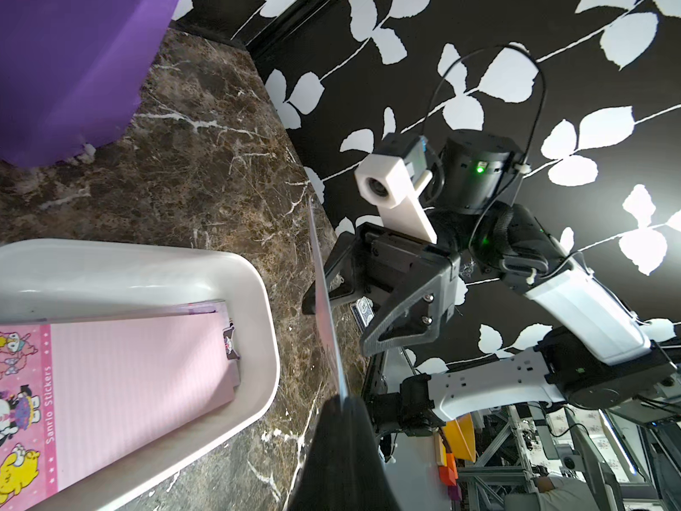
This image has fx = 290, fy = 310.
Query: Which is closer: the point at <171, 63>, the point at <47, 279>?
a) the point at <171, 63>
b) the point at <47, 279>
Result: b
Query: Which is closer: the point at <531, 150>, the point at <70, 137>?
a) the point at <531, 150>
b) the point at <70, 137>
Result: b
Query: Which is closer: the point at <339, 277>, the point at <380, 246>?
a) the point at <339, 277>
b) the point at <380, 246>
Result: b
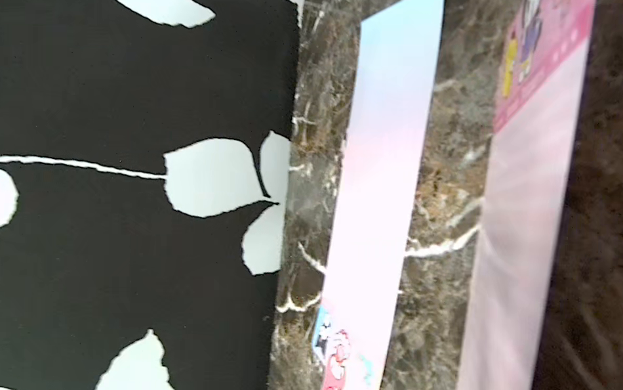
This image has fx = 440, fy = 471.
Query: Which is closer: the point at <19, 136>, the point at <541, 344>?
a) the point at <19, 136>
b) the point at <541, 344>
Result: b
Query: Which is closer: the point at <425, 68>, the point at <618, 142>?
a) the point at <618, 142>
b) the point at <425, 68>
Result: a
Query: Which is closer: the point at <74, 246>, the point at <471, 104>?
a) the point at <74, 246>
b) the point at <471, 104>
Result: b
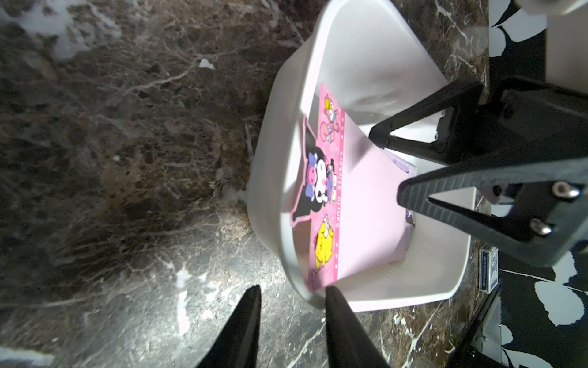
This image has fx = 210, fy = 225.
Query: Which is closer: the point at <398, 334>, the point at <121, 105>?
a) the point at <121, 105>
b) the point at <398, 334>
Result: a
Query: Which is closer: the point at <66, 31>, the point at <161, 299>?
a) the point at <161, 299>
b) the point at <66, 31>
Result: b
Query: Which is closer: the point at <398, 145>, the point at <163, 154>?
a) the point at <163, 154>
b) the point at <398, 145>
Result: a
